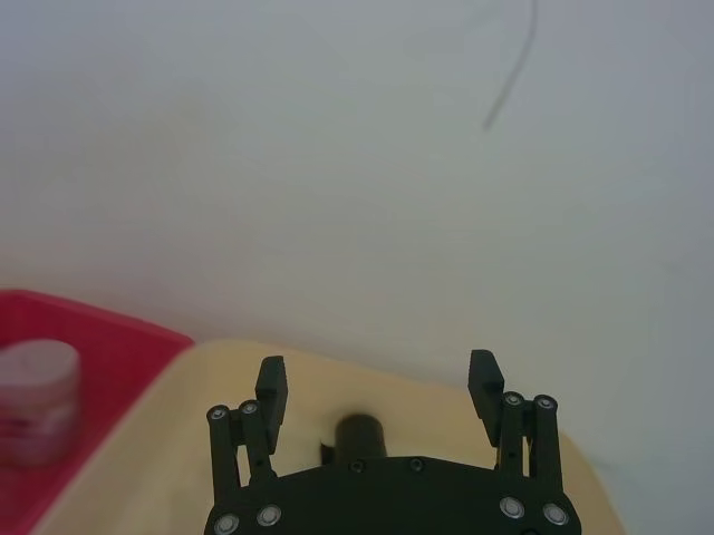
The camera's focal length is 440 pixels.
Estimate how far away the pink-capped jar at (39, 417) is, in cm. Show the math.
Actual span ~ 9.0 cm
Opposite edges: (39, 340), (39, 464)
Span in pixels = 464 - 340 = 124 px
Distance = focal length * actual span / span in pixels = 440 * 9.0 / 124 = 31.9 cm
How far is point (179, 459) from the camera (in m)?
0.357
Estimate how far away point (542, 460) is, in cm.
12.5
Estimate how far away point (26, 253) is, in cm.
45.5
